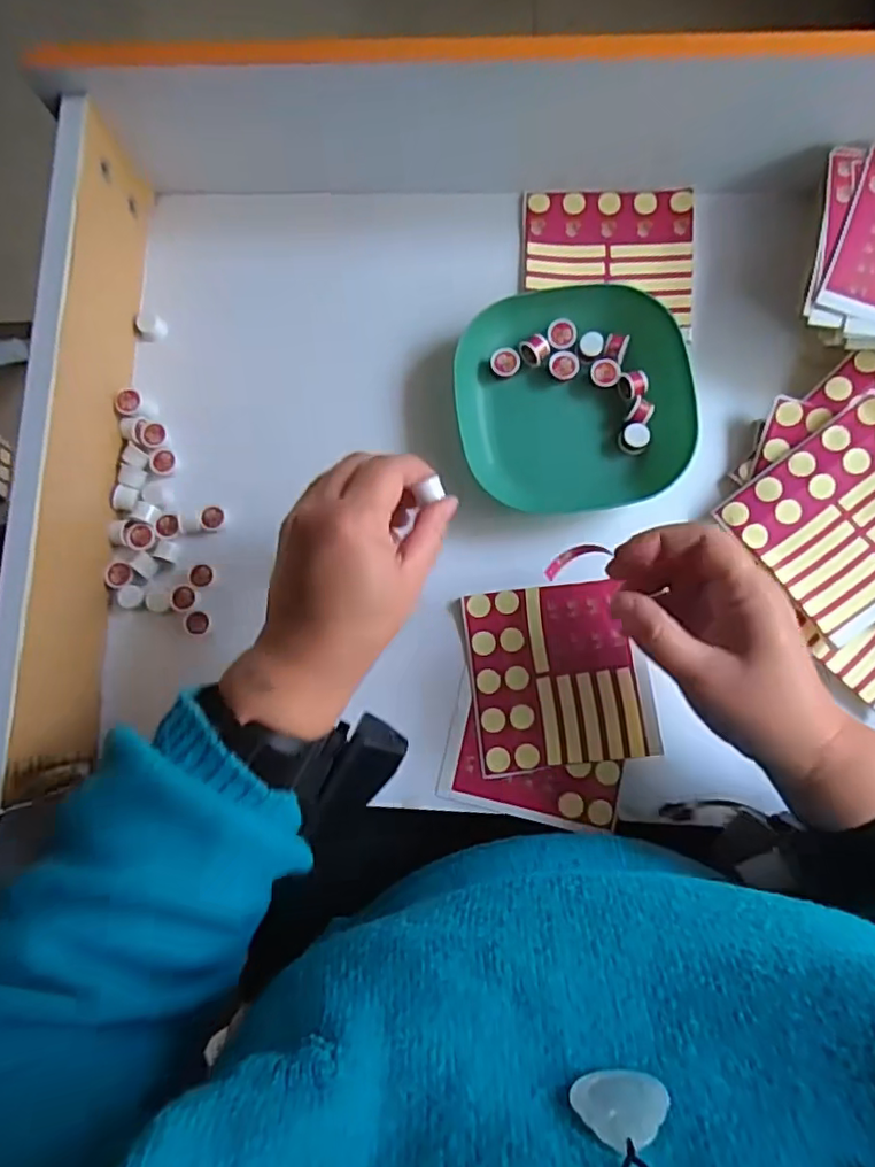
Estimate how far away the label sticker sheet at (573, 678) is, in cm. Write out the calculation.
Endpoints: (551, 584), (577, 765)
Actual span: about 10.8 cm
Span in the image = sqrt((577 - 551)^2 + (765 - 584)^2) = 183 px
Focal length: about 670 px
Distance = focal length * actual span / span in the image = 670 * 10.8 / 183 = 39.5 cm
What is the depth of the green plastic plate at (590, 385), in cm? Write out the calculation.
Endpoints: (453, 399), (696, 399)
Actual span: about 14.8 cm
Span in the image = 696 - 453 = 243 px
Distance = focal length * actual span / span in the image = 670 * 14.8 / 243 = 40.8 cm
